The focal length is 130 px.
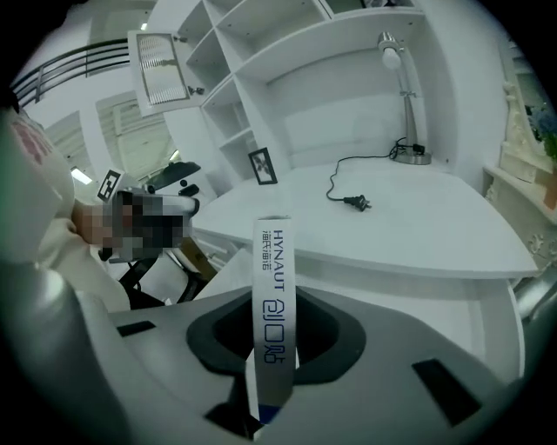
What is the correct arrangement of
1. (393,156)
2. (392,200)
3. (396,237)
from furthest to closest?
(393,156)
(392,200)
(396,237)

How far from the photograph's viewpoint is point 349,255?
0.15 metres

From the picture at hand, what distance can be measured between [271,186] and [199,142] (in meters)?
1.01

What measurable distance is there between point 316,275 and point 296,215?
5.61 inches

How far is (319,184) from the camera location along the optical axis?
380mm

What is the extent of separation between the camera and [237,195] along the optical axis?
0.56 meters

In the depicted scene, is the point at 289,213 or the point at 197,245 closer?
the point at 289,213

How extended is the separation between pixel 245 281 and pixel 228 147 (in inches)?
27.40

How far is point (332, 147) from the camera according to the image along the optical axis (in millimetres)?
558

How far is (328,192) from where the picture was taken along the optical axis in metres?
0.31

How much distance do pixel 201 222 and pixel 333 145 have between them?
0.66 meters

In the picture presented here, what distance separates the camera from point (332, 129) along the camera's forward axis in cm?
50.9

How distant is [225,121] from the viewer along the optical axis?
24.15 inches

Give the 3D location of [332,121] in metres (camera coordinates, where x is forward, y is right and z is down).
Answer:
(0.489, 0.244, -0.459)

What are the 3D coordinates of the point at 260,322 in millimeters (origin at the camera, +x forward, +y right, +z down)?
(72, -12, 65)

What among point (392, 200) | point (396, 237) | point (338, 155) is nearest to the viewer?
point (396, 237)

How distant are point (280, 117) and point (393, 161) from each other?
56.7 cm

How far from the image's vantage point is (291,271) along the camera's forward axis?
0.08 meters

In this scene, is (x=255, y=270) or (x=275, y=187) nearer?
(x=255, y=270)

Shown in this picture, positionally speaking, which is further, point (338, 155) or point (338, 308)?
point (338, 155)

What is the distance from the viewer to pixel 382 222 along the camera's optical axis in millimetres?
175

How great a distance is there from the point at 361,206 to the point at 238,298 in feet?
0.74

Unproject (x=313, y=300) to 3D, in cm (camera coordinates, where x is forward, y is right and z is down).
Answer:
(7.6, 2.3, 5.1)
